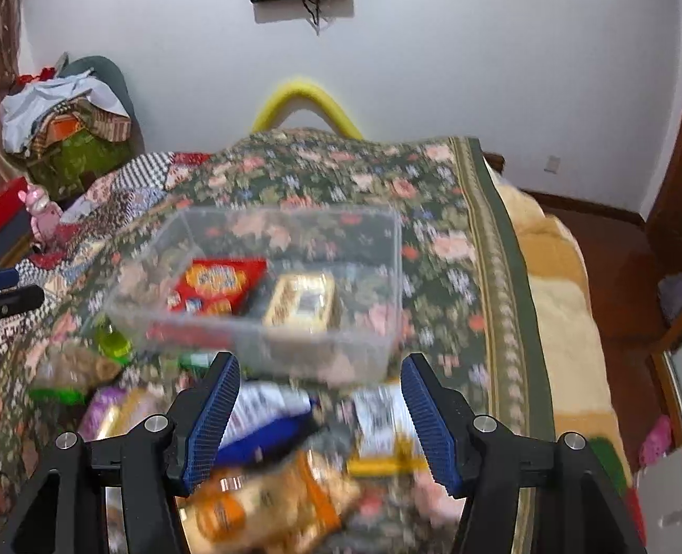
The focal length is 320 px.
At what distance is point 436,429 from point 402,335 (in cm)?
21.3

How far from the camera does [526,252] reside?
13.55 inches

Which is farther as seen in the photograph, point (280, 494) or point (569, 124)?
point (569, 124)

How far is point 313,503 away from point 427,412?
4.00 inches

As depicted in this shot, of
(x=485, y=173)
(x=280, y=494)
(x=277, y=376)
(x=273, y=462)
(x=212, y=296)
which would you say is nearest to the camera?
(x=280, y=494)

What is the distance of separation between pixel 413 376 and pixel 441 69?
1413 mm

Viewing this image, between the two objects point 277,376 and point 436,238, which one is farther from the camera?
point 436,238

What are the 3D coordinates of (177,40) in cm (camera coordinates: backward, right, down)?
(-103.4, -70.5, -107.5)

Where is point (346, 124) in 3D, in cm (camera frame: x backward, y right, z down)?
(-132.3, 3.4, -66.9)

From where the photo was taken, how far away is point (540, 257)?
0.337 meters

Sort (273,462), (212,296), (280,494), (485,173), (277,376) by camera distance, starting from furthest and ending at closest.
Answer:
(485,173) → (212,296) → (277,376) → (273,462) → (280,494)

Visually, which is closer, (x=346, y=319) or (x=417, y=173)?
(x=346, y=319)

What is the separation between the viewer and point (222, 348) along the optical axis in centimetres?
24.0

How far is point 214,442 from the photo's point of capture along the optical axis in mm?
78

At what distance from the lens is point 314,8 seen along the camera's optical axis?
0.958 metres

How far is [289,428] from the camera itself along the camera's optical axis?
0.620 feet

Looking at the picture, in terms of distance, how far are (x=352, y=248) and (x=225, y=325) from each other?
17.2 centimetres

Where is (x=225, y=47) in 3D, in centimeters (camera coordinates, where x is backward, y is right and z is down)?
(-108.4, -47.8, -99.9)

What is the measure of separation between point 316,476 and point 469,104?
4.864 feet

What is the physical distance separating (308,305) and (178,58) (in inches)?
58.77

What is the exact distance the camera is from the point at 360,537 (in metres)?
0.157

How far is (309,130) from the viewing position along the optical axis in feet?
2.446

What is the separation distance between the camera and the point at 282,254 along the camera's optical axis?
1.196ft
